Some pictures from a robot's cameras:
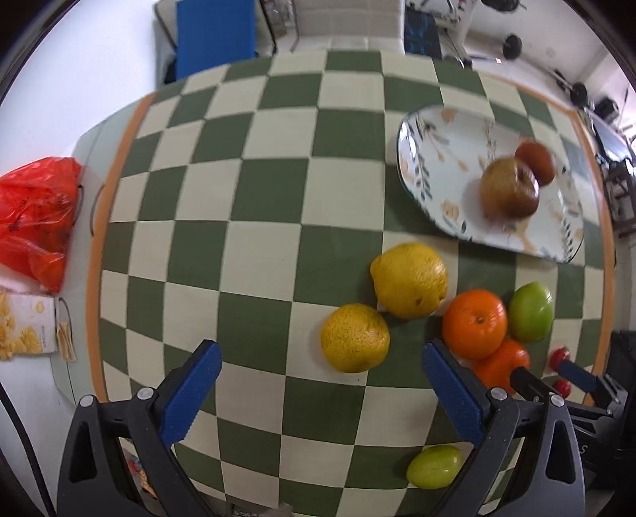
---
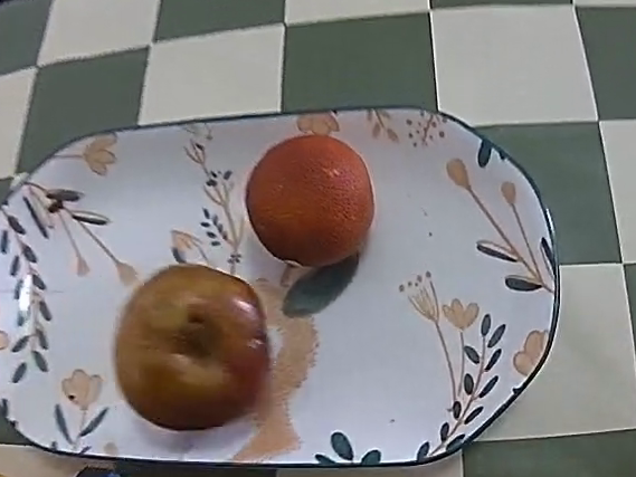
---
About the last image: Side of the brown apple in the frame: left.
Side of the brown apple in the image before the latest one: right.
